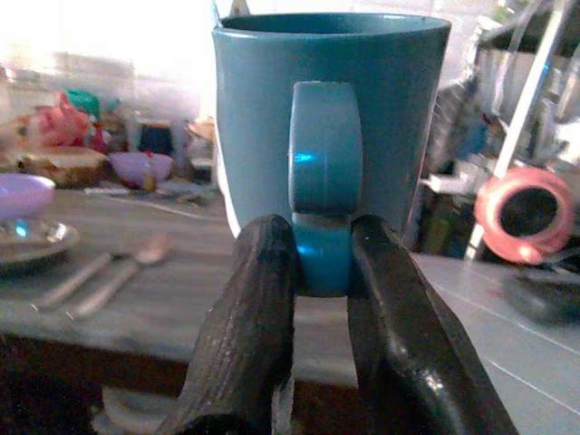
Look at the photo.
1. Estimate depth: the spot at (323, 209). Tell me briefly.
Around 8.0 cm.
2. the depth at the spot at (176, 50)? Tell me briefly.
It's 93.5 cm away.
3. From where this photo was taken, how far away is the spot at (10, 130)? Tell me briefly.
Close to 81.2 cm.
4. Tell me if the spot at (538, 223) is beyond 100 cm from the camera.
No
5. Distance from camera: which is greater, the spot at (537, 401) or the spot at (268, 54)? Tell me briefly.
I'd go with the spot at (537, 401).
6. Tell me how far into the scene the spot at (256, 108) sits, measured from the camera. Tell me briefly.
The camera is 9.9 cm from the spot at (256, 108).
